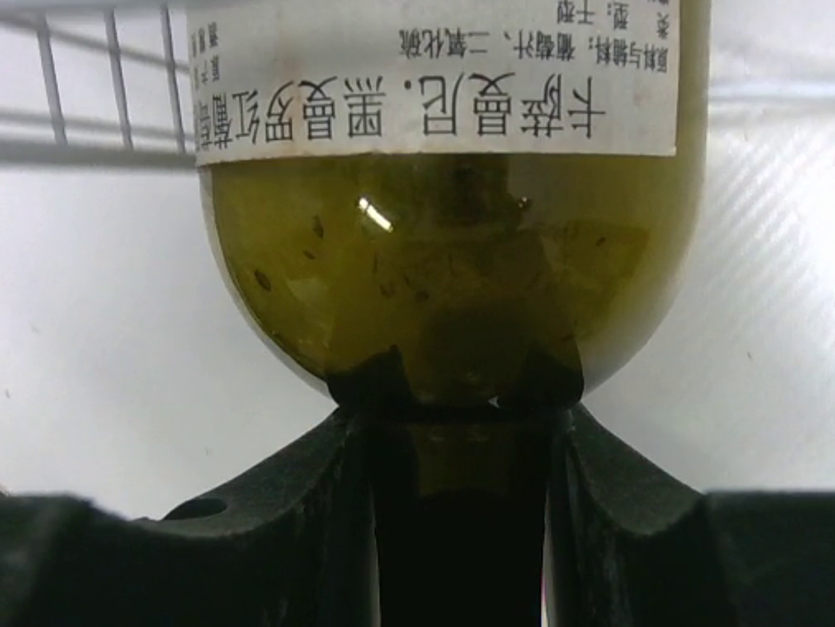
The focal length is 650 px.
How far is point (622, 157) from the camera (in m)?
0.09
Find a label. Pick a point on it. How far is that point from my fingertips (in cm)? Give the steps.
Where the fingertips would meet: at (467, 388), depth ≈ 14.9 cm
Label: at (517, 30), depth ≈ 7.7 cm
Forward = object depth − fingertip depth = 7.7 − 14.9 = -7.2 cm
Right of the fingertips ≈ 0.9 cm
Down from the fingertips ≈ -5.2 cm
Distance = √(forward² + right² + down²) = √((-7.2)² + 0.9² + (-5.2)²) = 8.9 cm
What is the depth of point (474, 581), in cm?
10.9
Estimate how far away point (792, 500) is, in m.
0.04
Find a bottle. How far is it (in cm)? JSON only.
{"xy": [451, 132], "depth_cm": 7.9}
